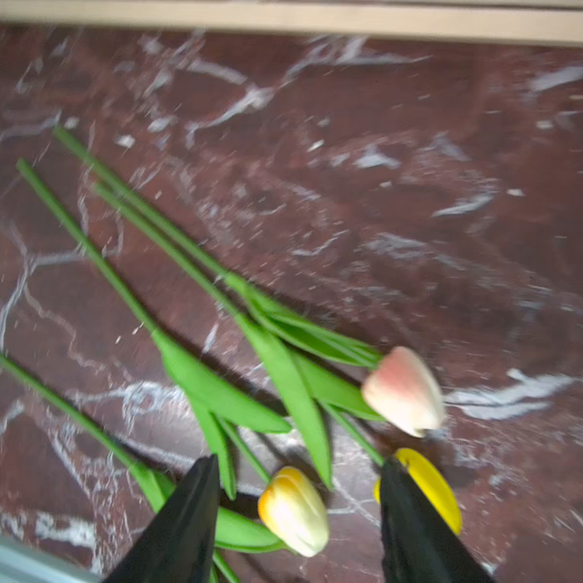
**Question:** remaining fingertip advance to the orange-yellow tulip at (291,508) (cm)? Round it.
**Answer:** 5

**Question:** State the distance between the gripper fingertips and the thin green stem at (349,428). [cm] Round it.
**Answer:** 12

**Question:** What's the along-axis gap between the gripper tips and the pink tulip at (401,391) (cm)? Round it.
**Answer:** 7

**Question:** Find the gripper-frame vertical offset from the pointing axis to the orange-yellow tulip at (291,508). [cm] Round it. Positive means up.
**Answer:** -10

